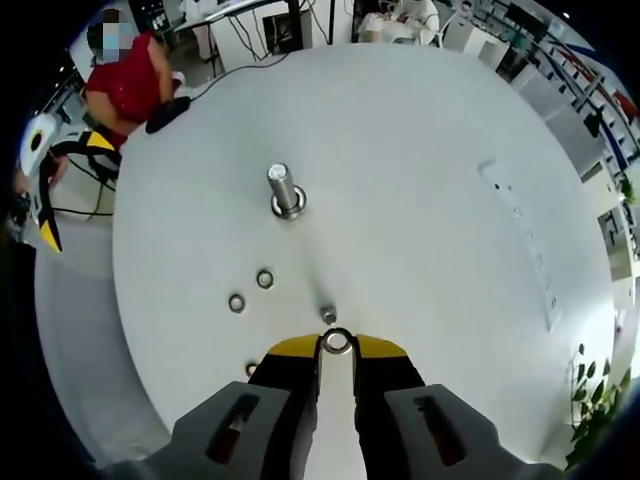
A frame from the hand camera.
Of the large upright bolt at <284, 193> and the surface at <261, 408>, which sits deeper in the scene?
The large upright bolt at <284, 193>
What's the range from the camera to the thin small bolt at <328, 315>? Use meters.
0.190 metres
Along the viewing direction, how far away is the surface at <415, 350>? Use meters.
0.183 metres
